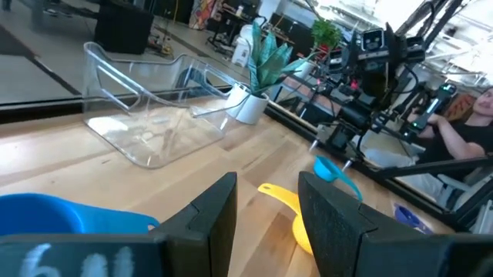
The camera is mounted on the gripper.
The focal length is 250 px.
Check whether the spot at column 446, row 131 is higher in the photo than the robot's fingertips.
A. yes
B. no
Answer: A. yes
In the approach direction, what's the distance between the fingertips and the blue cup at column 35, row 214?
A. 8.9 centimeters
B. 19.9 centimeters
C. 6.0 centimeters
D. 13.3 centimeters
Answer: C. 6.0 centimeters
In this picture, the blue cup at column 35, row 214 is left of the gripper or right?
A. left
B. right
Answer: A. left
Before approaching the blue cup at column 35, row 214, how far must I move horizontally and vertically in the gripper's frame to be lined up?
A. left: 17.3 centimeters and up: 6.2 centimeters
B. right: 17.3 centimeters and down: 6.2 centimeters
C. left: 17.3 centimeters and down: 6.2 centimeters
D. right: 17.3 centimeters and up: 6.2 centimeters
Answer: C. left: 17.3 centimeters and down: 6.2 centimeters
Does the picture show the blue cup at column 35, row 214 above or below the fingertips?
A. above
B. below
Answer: B. below
